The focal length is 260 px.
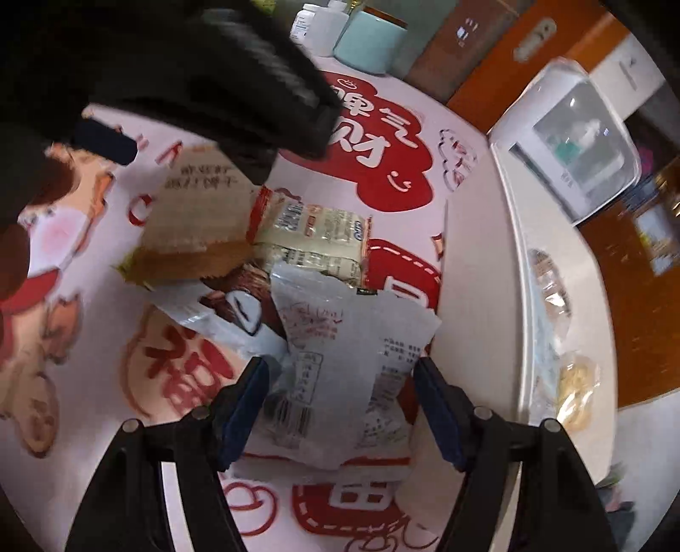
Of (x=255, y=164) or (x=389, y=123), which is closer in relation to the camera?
(x=255, y=164)

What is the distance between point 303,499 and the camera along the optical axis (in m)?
0.110

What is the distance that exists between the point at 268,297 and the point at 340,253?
5.1 centimetres

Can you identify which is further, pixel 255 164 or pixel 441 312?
pixel 441 312

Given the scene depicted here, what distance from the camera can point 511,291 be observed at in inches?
4.50

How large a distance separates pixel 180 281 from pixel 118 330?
2.10 inches

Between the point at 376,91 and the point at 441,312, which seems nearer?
the point at 441,312

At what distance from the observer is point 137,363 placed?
0.105 metres

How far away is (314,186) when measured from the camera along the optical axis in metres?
0.193

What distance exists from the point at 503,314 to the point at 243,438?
0.129m

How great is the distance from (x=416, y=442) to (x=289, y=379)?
0.091 meters

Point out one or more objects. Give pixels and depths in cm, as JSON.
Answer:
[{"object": "white rectangular plastic bin", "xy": [476, 272], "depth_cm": 15.6}]

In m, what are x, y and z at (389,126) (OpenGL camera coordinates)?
(0.063, 0.216, -0.284)

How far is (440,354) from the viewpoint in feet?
0.519

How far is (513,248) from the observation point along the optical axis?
124 millimetres

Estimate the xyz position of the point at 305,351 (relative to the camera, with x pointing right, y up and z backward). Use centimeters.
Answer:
(-1.5, -2.6, -11.0)

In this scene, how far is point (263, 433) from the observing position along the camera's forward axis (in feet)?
0.318

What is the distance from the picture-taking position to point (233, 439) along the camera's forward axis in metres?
0.069
